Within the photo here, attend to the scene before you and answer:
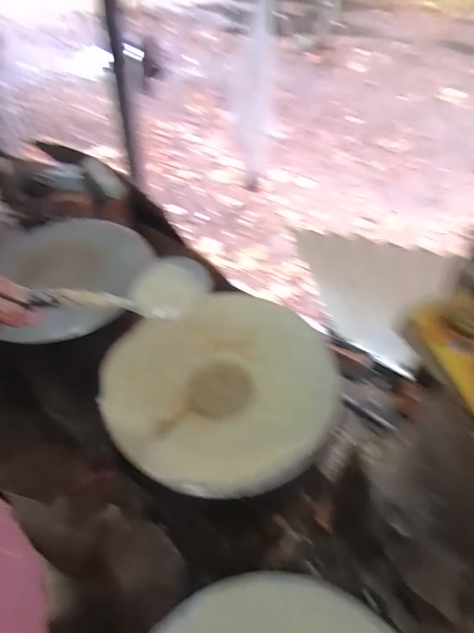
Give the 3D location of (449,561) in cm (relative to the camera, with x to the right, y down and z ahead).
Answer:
(34.2, 39.4, 61.9)

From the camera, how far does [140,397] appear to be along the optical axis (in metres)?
0.62

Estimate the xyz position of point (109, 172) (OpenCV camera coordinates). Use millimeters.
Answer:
(-414, -465, 1243)

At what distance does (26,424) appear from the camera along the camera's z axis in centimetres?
113.1

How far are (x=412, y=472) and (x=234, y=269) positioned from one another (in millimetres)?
1591

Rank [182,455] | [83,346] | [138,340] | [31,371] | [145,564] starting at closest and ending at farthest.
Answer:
[182,455] < [138,340] < [83,346] < [31,371] < [145,564]

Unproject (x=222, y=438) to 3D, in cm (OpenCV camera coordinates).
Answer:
(-2.2, 18.5, 58.2)

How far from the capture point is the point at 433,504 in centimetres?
60.5

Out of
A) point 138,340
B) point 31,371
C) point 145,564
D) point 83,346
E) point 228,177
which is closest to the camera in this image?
point 138,340

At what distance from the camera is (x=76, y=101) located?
93.21 inches

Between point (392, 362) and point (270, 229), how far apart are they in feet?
4.15

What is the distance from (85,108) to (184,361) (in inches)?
92.37

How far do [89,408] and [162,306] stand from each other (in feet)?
2.03

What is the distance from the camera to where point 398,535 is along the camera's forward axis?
0.73 metres

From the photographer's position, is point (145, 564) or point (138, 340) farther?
point (145, 564)

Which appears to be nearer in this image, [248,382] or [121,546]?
[248,382]

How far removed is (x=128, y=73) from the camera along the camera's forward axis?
1568 millimetres

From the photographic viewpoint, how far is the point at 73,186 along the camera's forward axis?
1.23 metres

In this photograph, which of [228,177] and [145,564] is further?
[228,177]

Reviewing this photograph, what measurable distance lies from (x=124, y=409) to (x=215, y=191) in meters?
2.37

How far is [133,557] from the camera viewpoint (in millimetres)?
1163

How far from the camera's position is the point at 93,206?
125.9cm

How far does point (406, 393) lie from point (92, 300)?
1.31 metres
